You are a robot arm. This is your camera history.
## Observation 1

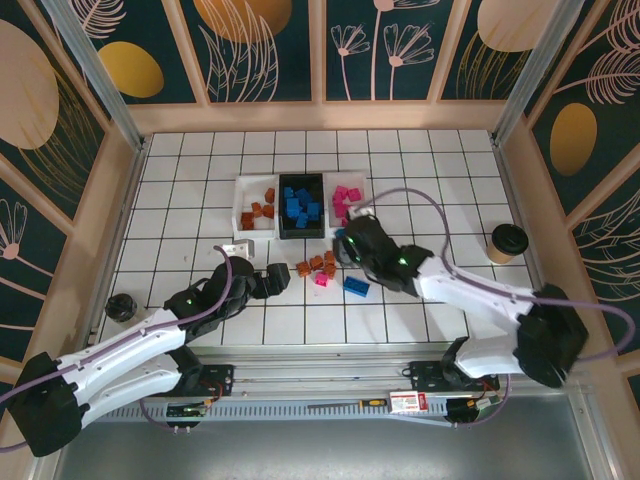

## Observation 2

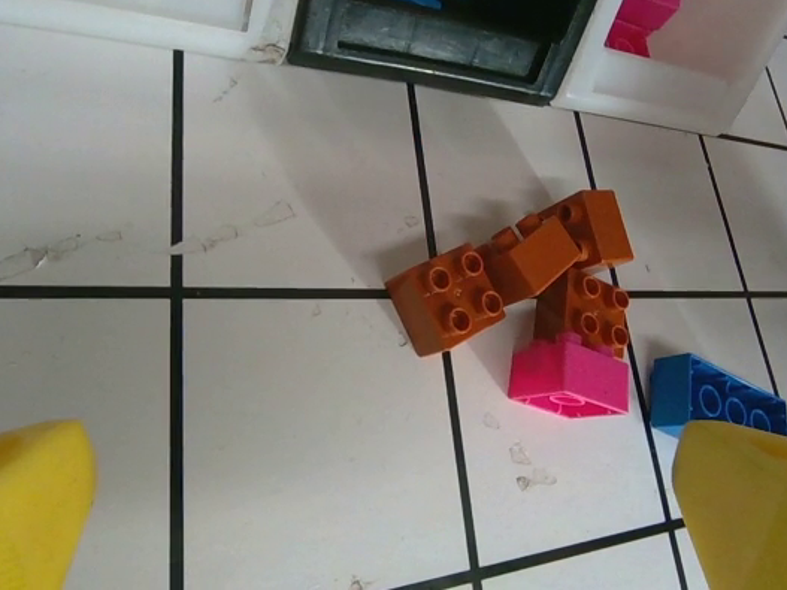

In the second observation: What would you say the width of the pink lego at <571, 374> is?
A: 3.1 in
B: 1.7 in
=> B
